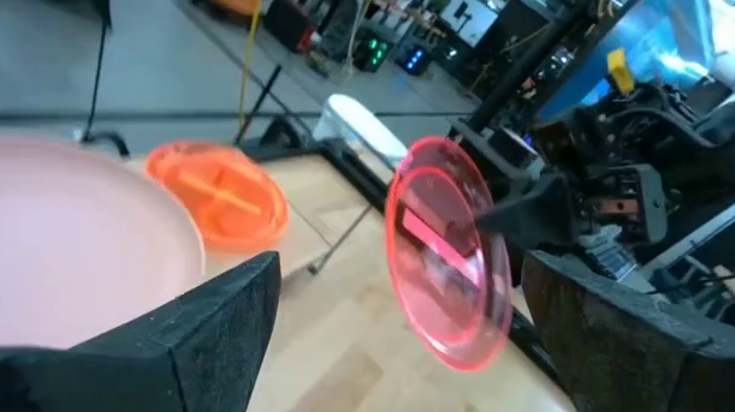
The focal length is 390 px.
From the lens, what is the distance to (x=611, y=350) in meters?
0.073

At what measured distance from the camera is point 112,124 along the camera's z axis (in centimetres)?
173.3

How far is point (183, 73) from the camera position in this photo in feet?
7.908

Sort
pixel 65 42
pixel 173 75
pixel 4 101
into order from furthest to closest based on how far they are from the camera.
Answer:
pixel 173 75
pixel 65 42
pixel 4 101

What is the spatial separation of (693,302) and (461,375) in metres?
3.458

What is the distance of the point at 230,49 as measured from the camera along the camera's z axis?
313.7 cm

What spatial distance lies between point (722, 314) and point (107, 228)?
12.080ft

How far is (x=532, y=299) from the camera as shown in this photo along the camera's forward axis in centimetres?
10.2

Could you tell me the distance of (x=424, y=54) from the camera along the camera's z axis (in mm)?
4883

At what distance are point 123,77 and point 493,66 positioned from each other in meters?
4.059

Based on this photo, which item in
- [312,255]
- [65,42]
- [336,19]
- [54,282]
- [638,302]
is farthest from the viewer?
[336,19]

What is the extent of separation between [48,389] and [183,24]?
352.6 centimetres

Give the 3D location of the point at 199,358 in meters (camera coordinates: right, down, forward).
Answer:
(-0.028, 0.026, 0.065)

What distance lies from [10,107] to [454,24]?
4.391 metres

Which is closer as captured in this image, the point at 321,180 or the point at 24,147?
the point at 24,147

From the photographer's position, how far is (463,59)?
15.797ft

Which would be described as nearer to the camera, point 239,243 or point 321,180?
point 239,243

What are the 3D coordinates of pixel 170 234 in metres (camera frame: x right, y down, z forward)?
(-0.158, 0.023, 0.311)

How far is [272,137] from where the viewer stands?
2.281 feet

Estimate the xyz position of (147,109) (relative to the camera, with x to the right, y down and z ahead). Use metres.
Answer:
(-1.107, -0.484, 1.953)

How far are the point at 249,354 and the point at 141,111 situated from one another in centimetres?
219.4

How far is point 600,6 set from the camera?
918 millimetres

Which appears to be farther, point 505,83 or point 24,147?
point 505,83
